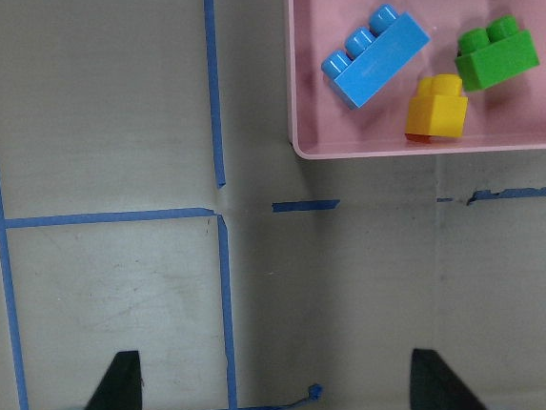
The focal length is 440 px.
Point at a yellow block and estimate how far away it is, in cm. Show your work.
Position in the image: (438, 106)
Endpoints: (434, 136), (439, 75)
Span in the image = sqrt((439 - 434)^2 + (136 - 75)^2) = 61 px
Physical span: about 5.9 cm
Depth = focal length * physical span / span in the image = 440 * 5.9 / 61 = 42.6 cm
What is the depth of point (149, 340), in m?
0.50
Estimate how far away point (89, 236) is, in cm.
48.3
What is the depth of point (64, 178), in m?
0.47
